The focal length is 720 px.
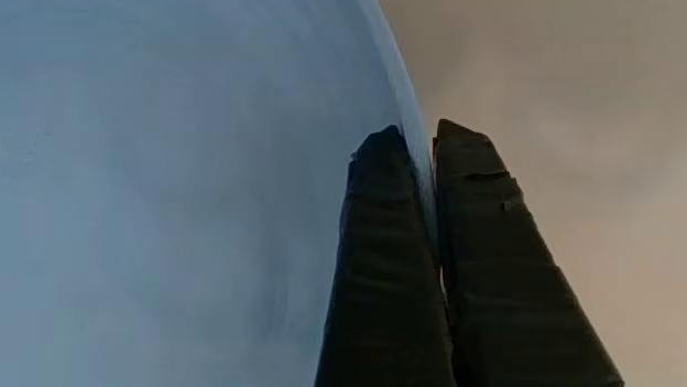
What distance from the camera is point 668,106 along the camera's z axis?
0.262m

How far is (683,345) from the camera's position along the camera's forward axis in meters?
0.286

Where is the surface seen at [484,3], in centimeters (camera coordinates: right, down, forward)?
(6.0, -8.0, 30.0)

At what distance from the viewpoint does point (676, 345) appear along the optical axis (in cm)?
28.9

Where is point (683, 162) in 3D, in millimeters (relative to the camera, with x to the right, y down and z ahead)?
(129, -12, 266)

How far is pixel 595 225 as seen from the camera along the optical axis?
0.297 metres

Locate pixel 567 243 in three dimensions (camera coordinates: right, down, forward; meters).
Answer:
(0.098, 0.021, 0.308)

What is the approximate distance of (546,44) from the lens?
28.7 centimetres

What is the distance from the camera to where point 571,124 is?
29.1cm

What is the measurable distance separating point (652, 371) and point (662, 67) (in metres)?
0.129

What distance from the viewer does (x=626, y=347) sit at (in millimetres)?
304

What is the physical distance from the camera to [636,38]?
0.263 metres

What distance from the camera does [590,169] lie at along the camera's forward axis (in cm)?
29.1
